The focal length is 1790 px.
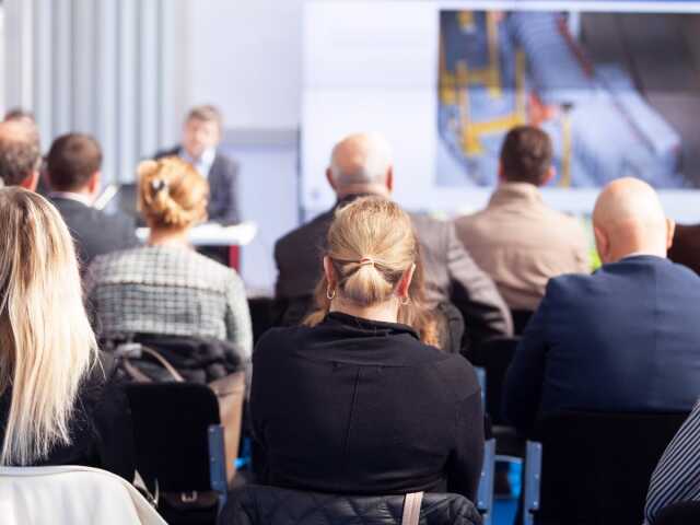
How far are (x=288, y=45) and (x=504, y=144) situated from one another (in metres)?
5.87

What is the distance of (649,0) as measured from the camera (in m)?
11.4

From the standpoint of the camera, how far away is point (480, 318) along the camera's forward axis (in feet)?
19.0

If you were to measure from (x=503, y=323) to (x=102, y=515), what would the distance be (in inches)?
124

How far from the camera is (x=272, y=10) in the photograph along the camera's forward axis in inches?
499

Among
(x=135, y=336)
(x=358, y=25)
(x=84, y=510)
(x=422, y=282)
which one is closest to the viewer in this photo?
(x=84, y=510)

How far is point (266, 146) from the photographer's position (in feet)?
42.4

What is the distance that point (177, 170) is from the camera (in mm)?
5539

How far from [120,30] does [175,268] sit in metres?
7.84

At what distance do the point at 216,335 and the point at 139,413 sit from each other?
76 centimetres

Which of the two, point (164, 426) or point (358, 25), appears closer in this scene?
point (164, 426)

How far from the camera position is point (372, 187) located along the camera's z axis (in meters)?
5.53

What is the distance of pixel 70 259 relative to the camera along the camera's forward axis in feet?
10.6

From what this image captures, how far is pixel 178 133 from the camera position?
1292 cm

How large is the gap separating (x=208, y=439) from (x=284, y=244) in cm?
115

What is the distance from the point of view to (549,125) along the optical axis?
37.7 feet

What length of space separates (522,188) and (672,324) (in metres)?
2.53

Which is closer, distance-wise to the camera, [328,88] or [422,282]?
[422,282]

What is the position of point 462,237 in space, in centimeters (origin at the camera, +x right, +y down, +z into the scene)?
(42, -9, 669)

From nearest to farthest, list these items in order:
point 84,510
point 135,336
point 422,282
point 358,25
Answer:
point 84,510 < point 422,282 < point 135,336 < point 358,25

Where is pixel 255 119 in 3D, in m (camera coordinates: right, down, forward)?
(-0.67, -1.02, 12.74)

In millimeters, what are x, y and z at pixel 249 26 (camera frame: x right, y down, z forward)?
(-708, -1668, 12662)

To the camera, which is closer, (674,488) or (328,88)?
(674,488)
